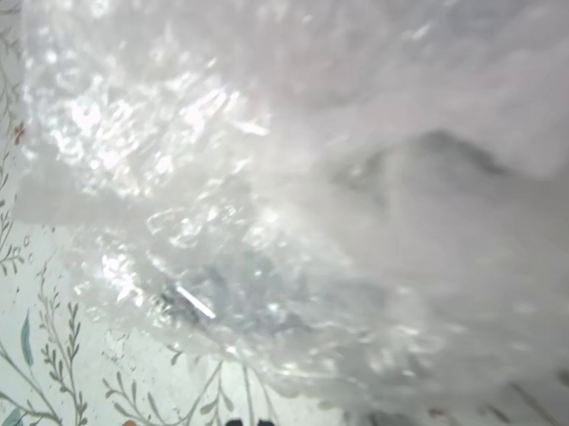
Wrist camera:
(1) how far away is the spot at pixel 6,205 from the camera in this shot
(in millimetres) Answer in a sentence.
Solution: The spot at pixel 6,205 is at a depth of 232 millimetres.
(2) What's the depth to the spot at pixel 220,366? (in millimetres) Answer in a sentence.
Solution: The spot at pixel 220,366 has a depth from the camera of 141 millimetres.
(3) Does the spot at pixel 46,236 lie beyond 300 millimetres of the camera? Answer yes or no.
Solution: No.
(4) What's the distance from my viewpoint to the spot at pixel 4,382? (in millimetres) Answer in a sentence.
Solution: In camera coordinates, the spot at pixel 4,382 has a depth of 206 millimetres.
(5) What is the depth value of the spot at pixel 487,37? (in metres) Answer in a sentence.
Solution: The range from the camera to the spot at pixel 487,37 is 0.096 metres.
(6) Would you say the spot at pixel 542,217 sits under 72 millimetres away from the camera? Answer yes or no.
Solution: No.
